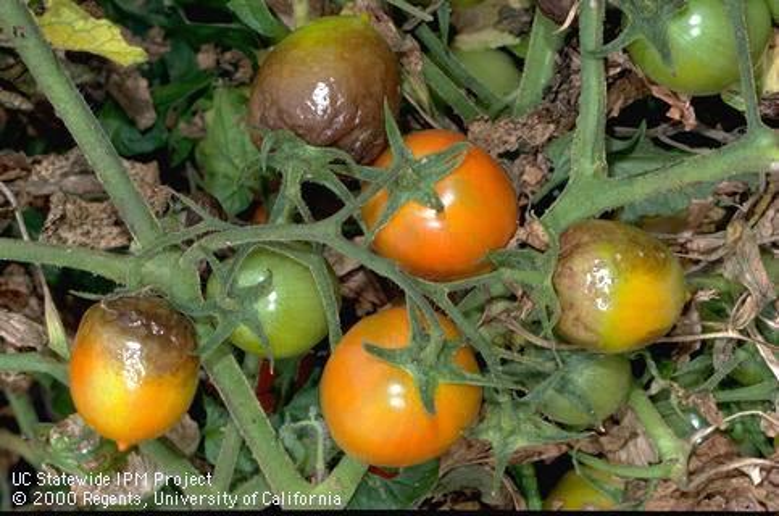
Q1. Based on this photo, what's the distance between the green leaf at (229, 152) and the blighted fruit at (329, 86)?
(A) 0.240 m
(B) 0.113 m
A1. (B) 0.113 m

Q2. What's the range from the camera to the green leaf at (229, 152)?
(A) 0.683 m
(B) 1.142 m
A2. (A) 0.683 m

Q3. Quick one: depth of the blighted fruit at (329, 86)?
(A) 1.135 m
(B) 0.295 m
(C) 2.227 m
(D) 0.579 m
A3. (D) 0.579 m

